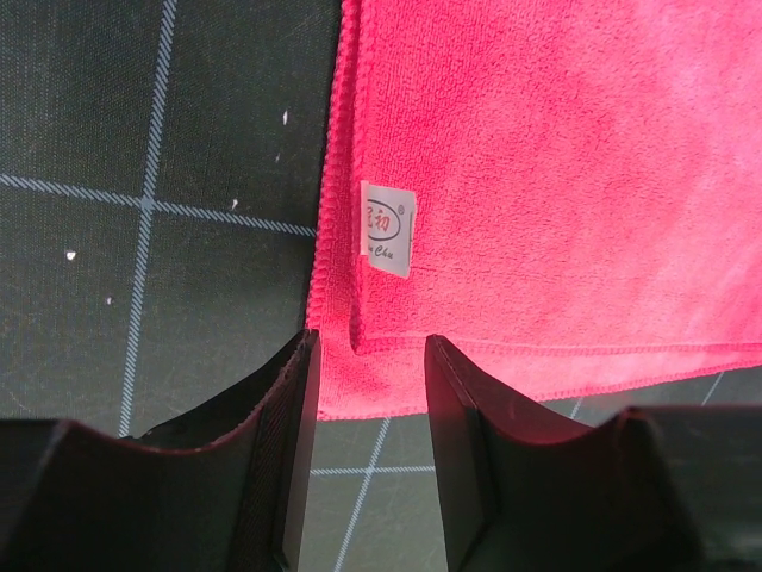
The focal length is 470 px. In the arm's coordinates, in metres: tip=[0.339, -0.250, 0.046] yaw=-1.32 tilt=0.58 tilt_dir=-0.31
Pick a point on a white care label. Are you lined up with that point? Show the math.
White care label: at (389, 207)
Where the gripper would land: (350, 315)
Gap right in the picture ≈ 0.012 m
Gap up in the picture ≈ 0.039 m
Picture right, in the arm's axes = (cos(yaw), sin(yaw)) = (cos(-1.32), sin(-1.32)) = (0.248, -0.969)
Picture up, in the arm's axes = (-sin(yaw), cos(yaw)) = (0.969, 0.248)
Move = gap right × picture right + gap up × picture up = 0.012 × (0.248, -0.969) + 0.039 × (0.969, 0.248) = (0.041, -0.002) m
Target = tip + move = (0.339, -0.250) + (0.041, -0.002) = (0.380, -0.252) m
Length of the move = √(0.041² + (-0.002)²) = 0.041 m
Lined up (within 0.02 m)? 0.041 ≥ 0.02, so no
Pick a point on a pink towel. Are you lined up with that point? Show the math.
Pink towel: at (573, 142)
Where the gripper would land: (350, 315)
Gap right in the picture ≈ 0.092 m
Gap up in the picture ≈ 0.057 m
Picture right, in the arm's axes = (cos(yaw), sin(yaw)) = (cos(-1.32), sin(-1.32)) = (0.248, -0.969)
Picture up, in the arm's axes = (-sin(yaw), cos(yaw)) = (0.969, 0.248)
Move = gap right × picture right + gap up × picture up = 0.092 × (0.248, -0.969) + 0.057 × (0.969, 0.248) = (0.078, -0.075) m
Target = tip + move = (0.339, -0.250) + (0.078, -0.075) = (0.417, -0.325) m
Length of the move = √(0.078² + (-0.075)²) = 0.108 m
Lined up (within 0.02 m)? 0.108 ≥ 0.02, so no
